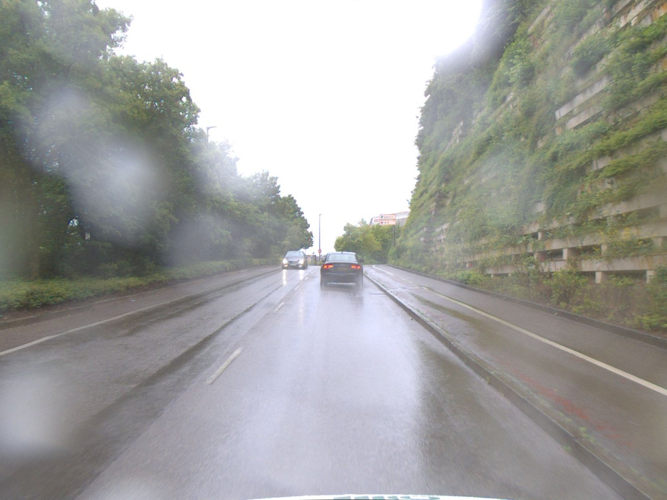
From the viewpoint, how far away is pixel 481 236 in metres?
27.1

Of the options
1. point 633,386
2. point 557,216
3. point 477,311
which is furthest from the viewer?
point 557,216

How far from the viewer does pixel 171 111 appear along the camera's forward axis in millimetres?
25852

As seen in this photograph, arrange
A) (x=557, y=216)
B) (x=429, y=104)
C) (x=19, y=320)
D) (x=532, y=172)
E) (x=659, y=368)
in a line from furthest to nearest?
(x=429, y=104) > (x=532, y=172) > (x=557, y=216) > (x=19, y=320) > (x=659, y=368)

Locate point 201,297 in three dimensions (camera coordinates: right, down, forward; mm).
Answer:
(-3970, 1379, 20449)

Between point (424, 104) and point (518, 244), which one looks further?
point (424, 104)

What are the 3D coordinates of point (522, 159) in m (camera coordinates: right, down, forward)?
(6.49, -2.95, 22.87)

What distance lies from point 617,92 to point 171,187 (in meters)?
17.3

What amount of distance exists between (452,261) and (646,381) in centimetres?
2229

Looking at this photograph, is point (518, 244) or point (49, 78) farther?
point (518, 244)

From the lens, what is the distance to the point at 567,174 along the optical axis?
17915 mm

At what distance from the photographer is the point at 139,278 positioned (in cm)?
2392

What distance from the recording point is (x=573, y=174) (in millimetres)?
17422

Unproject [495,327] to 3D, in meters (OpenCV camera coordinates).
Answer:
(2.86, 1.31, 11.82)

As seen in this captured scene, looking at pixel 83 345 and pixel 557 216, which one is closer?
pixel 83 345

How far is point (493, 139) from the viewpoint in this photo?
28714mm

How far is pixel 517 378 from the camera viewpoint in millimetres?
7178

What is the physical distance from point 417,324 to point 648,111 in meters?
6.62

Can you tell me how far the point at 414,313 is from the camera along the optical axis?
1559 centimetres

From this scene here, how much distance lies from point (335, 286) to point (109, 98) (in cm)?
1072

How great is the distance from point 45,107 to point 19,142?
7.42ft

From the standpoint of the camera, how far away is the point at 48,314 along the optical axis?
44.5 ft

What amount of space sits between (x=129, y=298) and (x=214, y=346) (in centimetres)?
929
